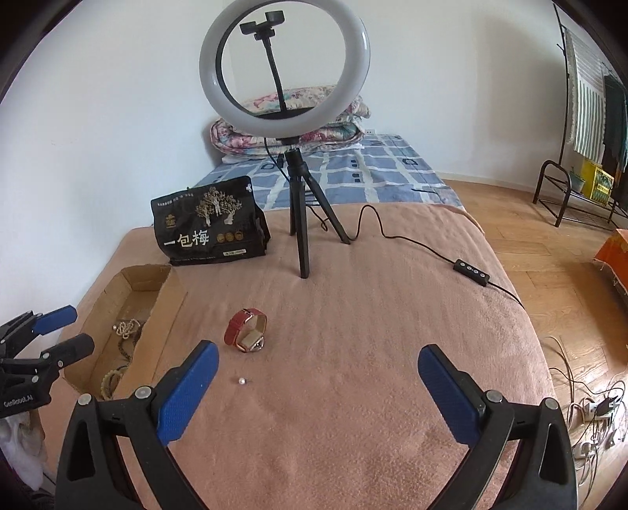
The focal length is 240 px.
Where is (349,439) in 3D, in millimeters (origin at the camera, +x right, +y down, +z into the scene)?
(35, 176, 207)

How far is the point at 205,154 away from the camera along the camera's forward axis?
100.5 centimetres

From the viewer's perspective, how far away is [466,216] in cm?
49.7

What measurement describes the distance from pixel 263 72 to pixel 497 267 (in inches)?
62.61

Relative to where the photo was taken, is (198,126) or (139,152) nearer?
(139,152)

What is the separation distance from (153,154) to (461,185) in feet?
5.868

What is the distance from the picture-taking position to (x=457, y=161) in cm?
136.6

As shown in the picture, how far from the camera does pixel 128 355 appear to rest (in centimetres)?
29.3

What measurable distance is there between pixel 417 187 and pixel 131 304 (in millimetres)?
803

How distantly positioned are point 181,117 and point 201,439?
3.742 ft

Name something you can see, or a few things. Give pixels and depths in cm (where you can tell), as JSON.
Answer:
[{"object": "pearl necklace", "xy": [126, 328]}, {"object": "single small pearl", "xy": [241, 381], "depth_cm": 26.6}, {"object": "black snack bag", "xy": [208, 223], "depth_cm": 42.5}, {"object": "red-strapped watch", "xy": [247, 330]}, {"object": "black tripod", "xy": [300, 219], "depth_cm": 37.7}, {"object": "shallow cardboard box", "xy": [173, 290], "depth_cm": 35.2}]

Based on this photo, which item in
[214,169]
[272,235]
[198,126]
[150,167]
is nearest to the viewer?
[272,235]

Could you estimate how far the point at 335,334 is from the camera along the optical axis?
0.311 m

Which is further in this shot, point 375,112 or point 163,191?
point 375,112

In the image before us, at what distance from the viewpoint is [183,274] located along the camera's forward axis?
0.443 metres

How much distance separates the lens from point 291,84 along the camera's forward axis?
45.54 inches

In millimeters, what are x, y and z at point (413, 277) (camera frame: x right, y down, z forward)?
(157, 8, 369)

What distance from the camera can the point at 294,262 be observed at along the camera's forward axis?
0.434m
